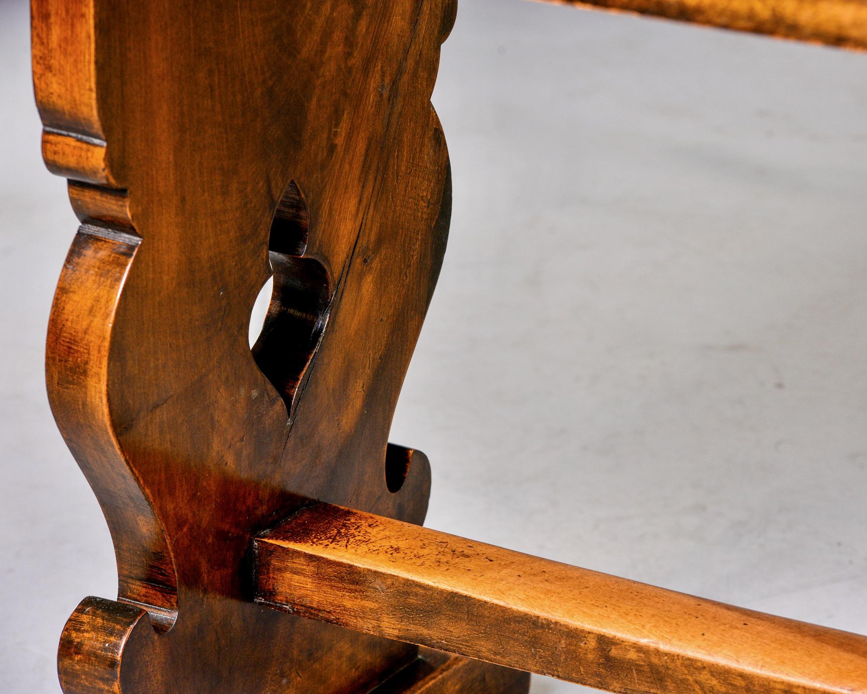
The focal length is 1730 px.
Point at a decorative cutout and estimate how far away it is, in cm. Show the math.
Pixel: (291, 302)
Endpoints: (289, 418), (293, 180)
Size in the image = √((293 − 289)² + (418 − 180)²) = 238 px
Physical size ≈ 16.5 cm
Depth = focal length × physical size ÷ size in the image = 1730 × 16.5 ÷ 238 = 119.9 cm
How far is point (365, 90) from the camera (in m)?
1.181
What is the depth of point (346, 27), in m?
1.144
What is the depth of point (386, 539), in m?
1.161
